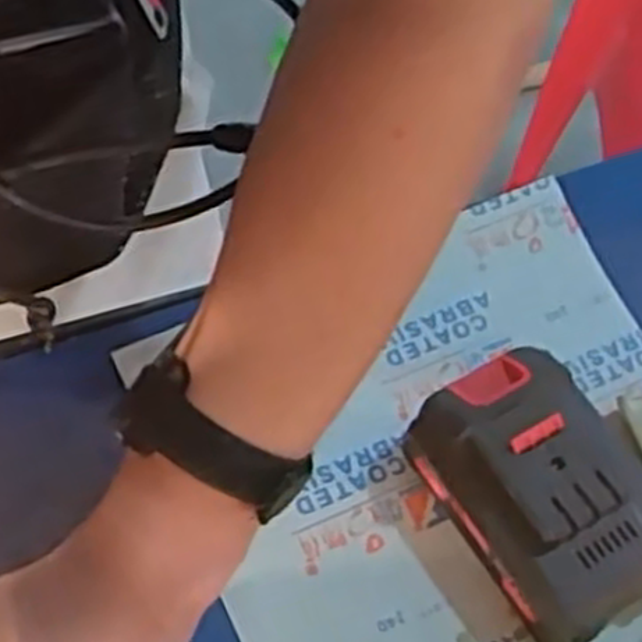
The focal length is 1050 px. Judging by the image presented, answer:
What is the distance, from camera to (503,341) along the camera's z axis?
0.49 m

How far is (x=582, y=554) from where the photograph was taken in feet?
1.34

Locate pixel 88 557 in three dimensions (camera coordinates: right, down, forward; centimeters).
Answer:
(-8.6, 8.7, 37.6)

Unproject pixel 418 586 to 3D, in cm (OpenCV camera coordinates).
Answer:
(4.1, 11.2, 43.0)

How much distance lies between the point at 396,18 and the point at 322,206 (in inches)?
2.30

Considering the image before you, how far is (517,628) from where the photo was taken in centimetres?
42.2

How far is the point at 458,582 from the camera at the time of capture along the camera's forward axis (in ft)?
1.42

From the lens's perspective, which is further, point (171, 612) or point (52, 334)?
point (52, 334)

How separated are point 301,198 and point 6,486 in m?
0.20

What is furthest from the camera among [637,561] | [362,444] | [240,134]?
[362,444]

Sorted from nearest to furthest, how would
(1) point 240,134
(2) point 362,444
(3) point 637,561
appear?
(1) point 240,134
(3) point 637,561
(2) point 362,444

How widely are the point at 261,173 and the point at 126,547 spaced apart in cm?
14.1

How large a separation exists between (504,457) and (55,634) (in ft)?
0.61

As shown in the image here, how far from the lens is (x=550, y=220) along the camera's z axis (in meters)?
0.52

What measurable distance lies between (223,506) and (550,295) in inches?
8.39

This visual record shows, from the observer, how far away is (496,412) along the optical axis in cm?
42.4

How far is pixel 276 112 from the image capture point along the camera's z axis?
0.36m

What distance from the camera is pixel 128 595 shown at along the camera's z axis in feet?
1.22

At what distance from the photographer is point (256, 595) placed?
42.4 cm

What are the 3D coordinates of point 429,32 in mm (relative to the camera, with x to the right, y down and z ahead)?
(31, -80, 310)

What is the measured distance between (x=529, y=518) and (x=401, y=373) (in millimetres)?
108
